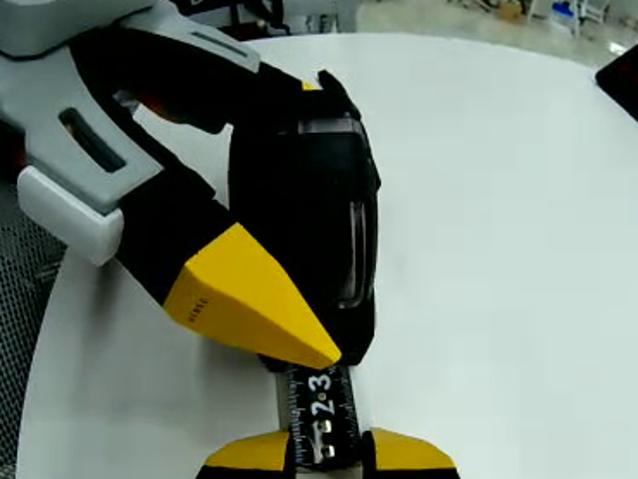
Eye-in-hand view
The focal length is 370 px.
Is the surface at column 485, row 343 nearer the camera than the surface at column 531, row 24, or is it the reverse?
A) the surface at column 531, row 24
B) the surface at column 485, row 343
B) the surface at column 485, row 343
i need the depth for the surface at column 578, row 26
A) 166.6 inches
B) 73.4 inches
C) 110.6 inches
C) 110.6 inches
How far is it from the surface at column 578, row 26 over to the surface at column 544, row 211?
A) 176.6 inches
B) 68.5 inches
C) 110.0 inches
A) 176.6 inches
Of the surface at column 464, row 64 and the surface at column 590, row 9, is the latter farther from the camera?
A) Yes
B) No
A) Yes
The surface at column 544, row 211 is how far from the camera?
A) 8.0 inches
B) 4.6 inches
A) 8.0 inches
